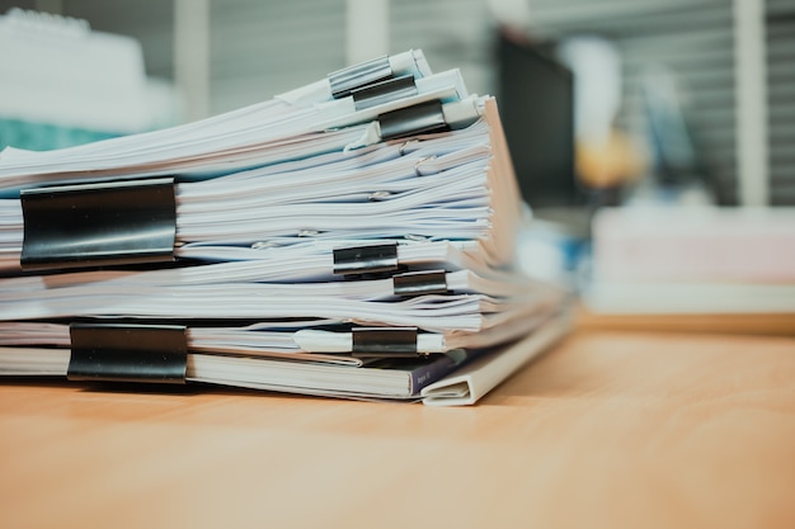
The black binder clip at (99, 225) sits 34.7 centimeters from the camera.
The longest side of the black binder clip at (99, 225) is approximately 5.0 centimeters.
